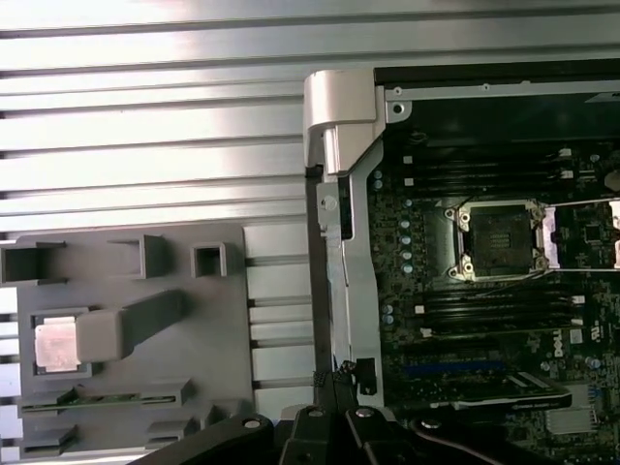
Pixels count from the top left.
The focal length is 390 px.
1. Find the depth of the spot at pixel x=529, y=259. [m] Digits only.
0.358
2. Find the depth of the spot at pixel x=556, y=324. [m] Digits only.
0.349
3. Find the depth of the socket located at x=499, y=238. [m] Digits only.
0.359
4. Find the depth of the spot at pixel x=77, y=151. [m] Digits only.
0.376
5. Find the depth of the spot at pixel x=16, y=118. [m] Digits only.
0.376
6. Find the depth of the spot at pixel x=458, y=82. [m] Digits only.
0.211
